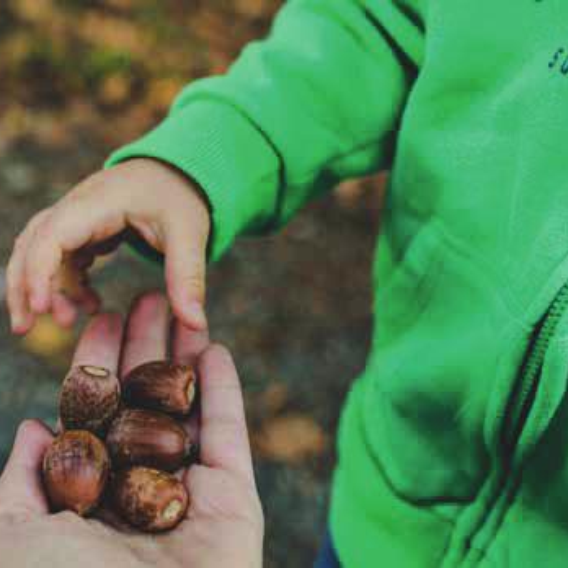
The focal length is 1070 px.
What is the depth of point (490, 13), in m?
0.283
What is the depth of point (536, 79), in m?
0.274
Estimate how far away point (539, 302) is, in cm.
27.1
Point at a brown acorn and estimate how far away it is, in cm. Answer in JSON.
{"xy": [149, 441], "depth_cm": 32.5}
